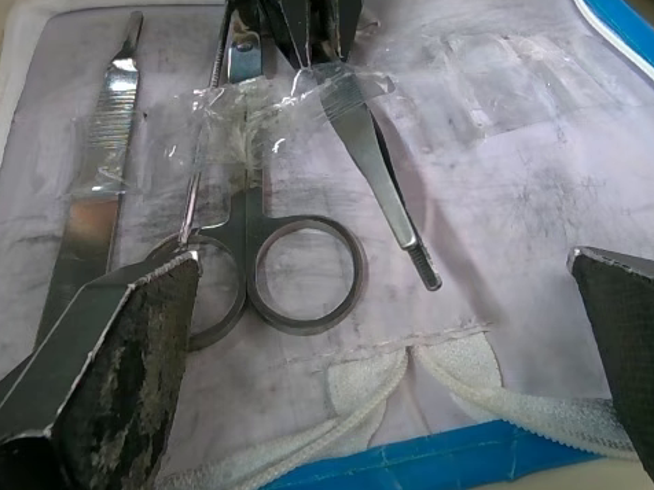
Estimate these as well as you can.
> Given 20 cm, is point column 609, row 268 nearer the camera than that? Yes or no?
yes
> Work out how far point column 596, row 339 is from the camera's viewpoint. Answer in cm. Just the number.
8.9
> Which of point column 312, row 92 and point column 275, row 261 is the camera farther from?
point column 312, row 92
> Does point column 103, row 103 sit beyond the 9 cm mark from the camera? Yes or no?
yes
